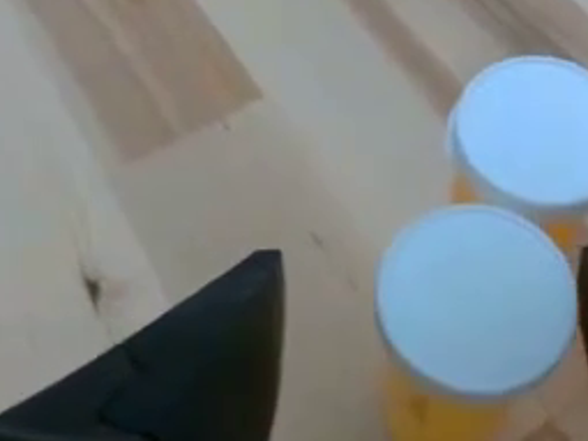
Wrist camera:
With pixel columns counted from the left edge, is the white cap seen at (x=476, y=287)'s column minus the centre column positive or negative?
Answer:
positive
A puck slides from the slim pale yellow bottle seen at (x=536, y=123) horizontally toward the left border of the image. Will it go over the image's central vertical line?
Answer:
yes
